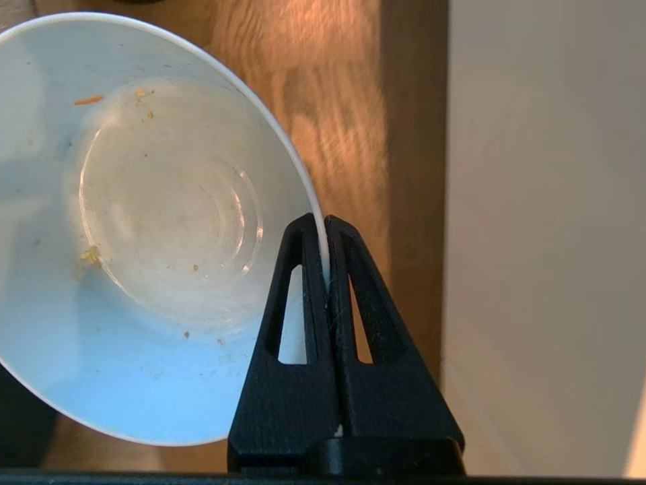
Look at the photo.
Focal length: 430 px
Query: Depth reading at the spot at 212,302? No need to be exact. Write numbers in words.
Result: one hundred seventy-three millimetres
Query: Camera-to-spot at 368,159 range? No need to be exact. Write numbers in words.
Result: six hundred fifty millimetres
Query: distance from camera to the spot at 135,154? No need to be exact. Write numbers in words.
Result: one hundred fifty-eight millimetres
Query: I'd like the distance from the camera to the spot at 488,189. No need to be exact. Write numbers in words.
Result: four hundred thirty-eight millimetres
Query: Is distance camera to the spot at 89,280 smaller than 89 millimetres?
Result: nope
Query: Which of these is closer to the viewer: the spot at 640,430 or the spot at 118,185?
Result: the spot at 118,185
Query: Next, the distance between the spot at 118,185 and the spot at 368,159. No need to be exact. Write numbers in words.
Result: five hundred eighteen millimetres
